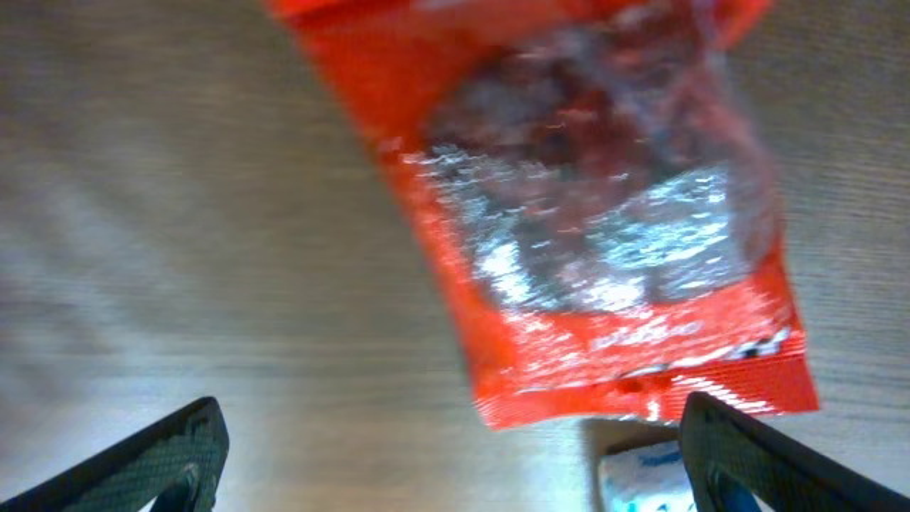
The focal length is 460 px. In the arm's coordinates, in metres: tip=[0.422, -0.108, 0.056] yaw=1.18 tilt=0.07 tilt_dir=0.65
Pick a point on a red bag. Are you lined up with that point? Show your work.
Red bag: at (597, 214)
Going straight down, the gripper lands at: (443, 301)
Gap right in the picture ≈ 0.036 m
Gap up in the picture ≈ 0.032 m
Picture right, in the arm's axes = (cos(yaw), sin(yaw)) = (cos(1.18), sin(1.18)) = (0.381, 0.925)
Picture up, in the arm's axes = (-sin(yaw), cos(yaw)) = (-0.925, 0.381)
Move = gap right × picture right + gap up × picture up = 0.036 × (0.381, 0.925) + 0.032 × (-0.925, 0.381) = (-0.016, 0.045) m
Target = tip + move = (0.422, -0.108) + (-0.016, 0.045) = (0.406, -0.063) m
Distance to move = √((-0.016)² + 0.045²) = 0.048 m
Lined up (within 0.02 m)? 0.048 ≥ 0.02, so no
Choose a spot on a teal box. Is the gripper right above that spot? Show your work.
Teal box: at (647, 477)
Going straight down, the gripper lands at: (443, 301)
Gap right in the picture ≈ 0.085 m
Gap up in the picture ≈ -0.095 m
Picture right, in the arm's axes = (cos(yaw), sin(yaw)) = (cos(1.18), sin(1.18)) = (0.381, 0.925)
Picture up, in the arm's axes = (-sin(yaw), cos(yaw)) = (-0.925, 0.381)
Move = gap right × picture right + gap up × picture up = 0.085 × (0.381, 0.925) + (-0.095) × (-0.925, 0.381) = (0.120, 0.042) m
Target = tip + move = (0.422, -0.108) + (0.120, 0.042) = (0.542, -0.066) m
Distance to move = √(0.120² + 0.042²) = 0.127 m
Lined up (within 0.02 m)? 0.127 ≥ 0.02, so no
